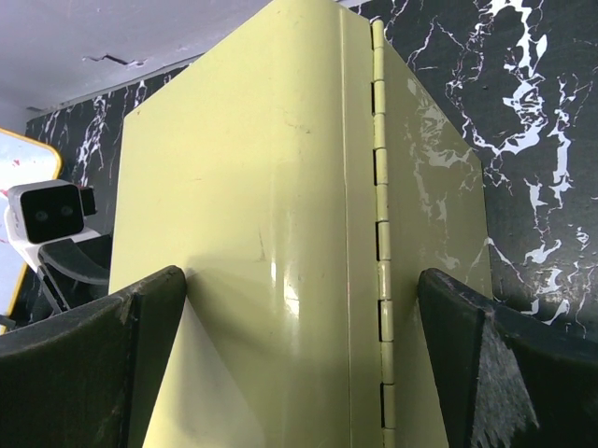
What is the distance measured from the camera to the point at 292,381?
10.8cm

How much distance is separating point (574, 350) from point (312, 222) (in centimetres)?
6.9

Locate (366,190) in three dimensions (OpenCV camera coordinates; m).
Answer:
(0.021, -0.010, 0.127)

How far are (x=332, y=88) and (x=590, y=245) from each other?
0.207 meters

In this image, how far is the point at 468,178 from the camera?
0.231 metres

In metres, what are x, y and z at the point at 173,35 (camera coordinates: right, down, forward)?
(-0.153, -0.231, 0.504)

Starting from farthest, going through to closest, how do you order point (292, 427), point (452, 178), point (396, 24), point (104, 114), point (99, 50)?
point (104, 114) > point (99, 50) > point (396, 24) > point (452, 178) > point (292, 427)

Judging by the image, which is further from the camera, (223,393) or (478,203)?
(478,203)

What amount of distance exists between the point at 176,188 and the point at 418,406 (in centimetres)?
12.2

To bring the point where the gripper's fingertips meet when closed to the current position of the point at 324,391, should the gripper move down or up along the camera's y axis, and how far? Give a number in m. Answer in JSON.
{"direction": "down", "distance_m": 0.026}

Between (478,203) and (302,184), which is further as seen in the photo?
(478,203)

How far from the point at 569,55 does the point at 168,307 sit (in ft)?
0.954

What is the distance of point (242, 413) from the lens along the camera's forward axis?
11.7 cm

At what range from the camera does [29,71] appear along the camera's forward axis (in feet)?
2.164

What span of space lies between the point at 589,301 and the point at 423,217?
0.153m

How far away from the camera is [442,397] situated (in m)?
0.119

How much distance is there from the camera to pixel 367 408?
115 mm

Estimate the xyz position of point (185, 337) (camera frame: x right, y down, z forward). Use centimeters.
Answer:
(-4.0, 4.1, 14.7)

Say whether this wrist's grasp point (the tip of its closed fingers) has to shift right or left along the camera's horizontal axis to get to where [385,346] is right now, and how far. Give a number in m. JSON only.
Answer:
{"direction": "right", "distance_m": 0.026}

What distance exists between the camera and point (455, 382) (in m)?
0.108

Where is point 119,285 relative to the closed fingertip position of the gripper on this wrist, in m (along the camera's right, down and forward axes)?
(-0.087, 0.010, 0.049)

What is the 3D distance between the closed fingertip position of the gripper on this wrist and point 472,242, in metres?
0.122

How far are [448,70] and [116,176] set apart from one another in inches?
18.13

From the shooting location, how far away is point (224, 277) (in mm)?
133

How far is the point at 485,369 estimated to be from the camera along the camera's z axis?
0.294 ft

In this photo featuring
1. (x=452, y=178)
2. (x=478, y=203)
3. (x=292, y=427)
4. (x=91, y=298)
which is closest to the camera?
(x=292, y=427)

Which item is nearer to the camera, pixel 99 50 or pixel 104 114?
pixel 99 50
